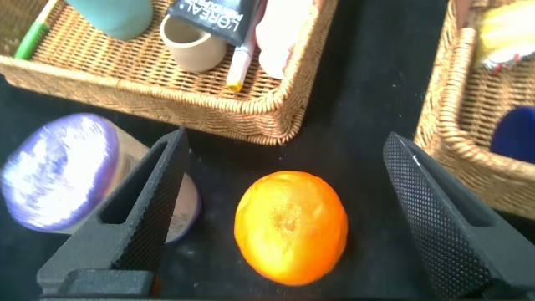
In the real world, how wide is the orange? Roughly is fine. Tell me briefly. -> From the image, the width of the orange is estimated at 3 inches.
